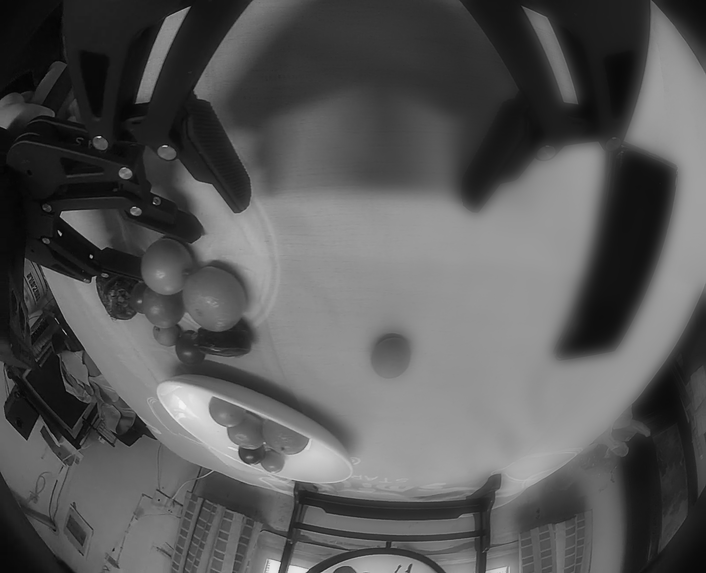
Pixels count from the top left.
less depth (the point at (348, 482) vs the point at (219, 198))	The point at (219, 198)
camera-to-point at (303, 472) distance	0.32 m
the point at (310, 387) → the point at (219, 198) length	0.17 m
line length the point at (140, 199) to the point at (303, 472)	0.39 m
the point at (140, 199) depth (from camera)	0.10 m
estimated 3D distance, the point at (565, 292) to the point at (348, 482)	0.43 m
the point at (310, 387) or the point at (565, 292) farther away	The point at (310, 387)
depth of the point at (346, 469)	0.26 m
